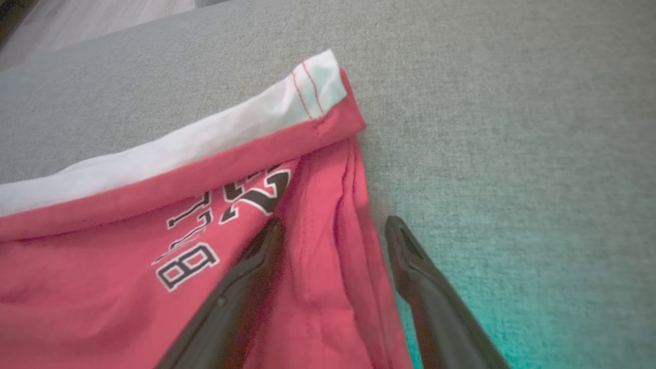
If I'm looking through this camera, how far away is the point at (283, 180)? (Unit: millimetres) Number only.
96
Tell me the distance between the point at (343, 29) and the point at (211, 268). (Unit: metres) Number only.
0.143
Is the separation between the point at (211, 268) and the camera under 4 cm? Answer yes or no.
no
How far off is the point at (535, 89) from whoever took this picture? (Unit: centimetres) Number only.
10.8
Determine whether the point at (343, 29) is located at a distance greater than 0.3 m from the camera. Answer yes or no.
no
